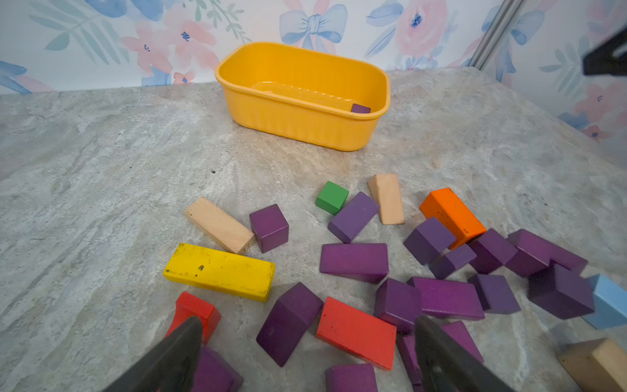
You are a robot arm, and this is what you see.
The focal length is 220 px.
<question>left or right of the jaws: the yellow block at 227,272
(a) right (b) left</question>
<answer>b</answer>
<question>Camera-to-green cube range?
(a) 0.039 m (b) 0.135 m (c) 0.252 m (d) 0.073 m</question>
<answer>c</answer>
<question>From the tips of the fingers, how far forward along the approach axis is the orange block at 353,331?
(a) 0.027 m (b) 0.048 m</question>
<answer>b</answer>
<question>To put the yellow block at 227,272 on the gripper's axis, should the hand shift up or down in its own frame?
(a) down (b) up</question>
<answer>a</answer>
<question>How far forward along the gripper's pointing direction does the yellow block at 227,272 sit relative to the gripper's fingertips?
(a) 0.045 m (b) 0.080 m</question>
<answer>b</answer>
